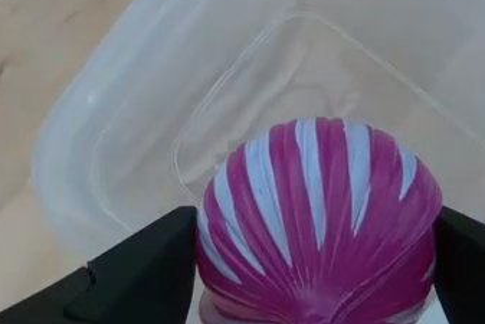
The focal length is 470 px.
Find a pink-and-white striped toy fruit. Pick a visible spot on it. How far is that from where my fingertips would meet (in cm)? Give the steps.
Where the fingertips would meet: pixel (317, 231), depth ≈ 11.0 cm
Pink-and-white striped toy fruit: pixel (320, 209), depth ≈ 8.9 cm
Forward = object depth - fingertip depth = 8.9 - 11.0 = -2.1 cm
Right of the fingertips ≈ -0.1 cm
Down from the fingertips ≈ -0.8 cm
Total distance = sqrt(forward^2 + right^2 + down^2) = sqrt((-2.1)^2 + (-0.1)^2 + (-0.8)^2) = 2.2 cm
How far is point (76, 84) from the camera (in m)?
0.165
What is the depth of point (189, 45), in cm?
16.7
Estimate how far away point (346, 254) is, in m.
0.088
